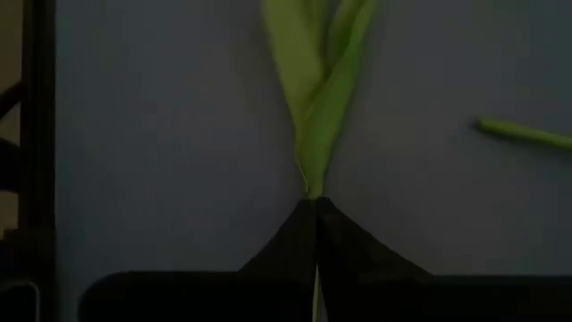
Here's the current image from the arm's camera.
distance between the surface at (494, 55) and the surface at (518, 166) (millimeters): 39
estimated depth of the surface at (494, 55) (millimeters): 95
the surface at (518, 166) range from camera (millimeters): 83
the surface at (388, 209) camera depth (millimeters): 87
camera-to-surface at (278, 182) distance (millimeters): 98
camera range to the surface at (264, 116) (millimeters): 102
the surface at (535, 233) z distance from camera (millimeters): 81
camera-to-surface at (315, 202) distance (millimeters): 100
